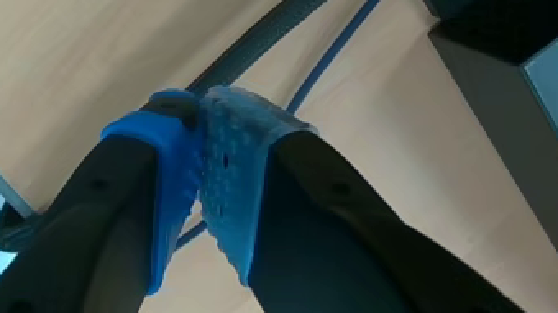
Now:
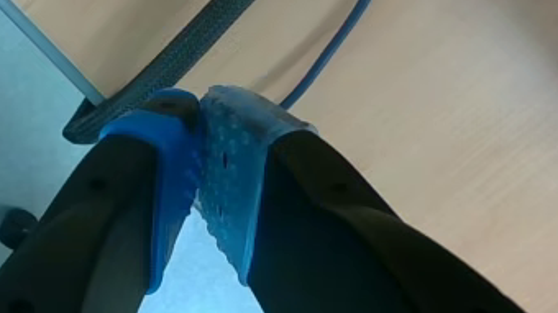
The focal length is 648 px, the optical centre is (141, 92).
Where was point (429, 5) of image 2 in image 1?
[335, 134]
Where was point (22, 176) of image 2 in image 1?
out of view
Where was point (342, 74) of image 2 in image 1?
hidden
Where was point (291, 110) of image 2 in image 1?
hidden
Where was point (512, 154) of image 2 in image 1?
hidden
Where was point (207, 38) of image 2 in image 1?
hidden
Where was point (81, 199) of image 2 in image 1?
on the gripper
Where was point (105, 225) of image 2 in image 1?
on the gripper
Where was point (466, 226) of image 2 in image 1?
out of view
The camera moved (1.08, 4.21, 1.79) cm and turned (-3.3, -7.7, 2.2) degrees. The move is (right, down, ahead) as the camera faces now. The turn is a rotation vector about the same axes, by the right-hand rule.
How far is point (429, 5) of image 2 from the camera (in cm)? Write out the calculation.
In image 1: (335, 134)
Lens distortion: small
With the camera's turn undone = (335, 134) rotated by (3.3, 7.7, -2.2) degrees = (435, 88)
Parallax in y = 88 − 5 = 83 px
Pixels from centre = 88 − 92 = -4 px
Depth = (focal length × move down − pixels from centre × move ahead) / parallax = (648 × 4.21 − (-4) × 1.79) / 83 = (2728.08 − (-7.16)) / 83 = 2735.24 / 83 = 33.0 cm
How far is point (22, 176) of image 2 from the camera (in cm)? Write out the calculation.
In image 1: out of view, so can't triangulate
Depth by eye ≈ 114.4 cm
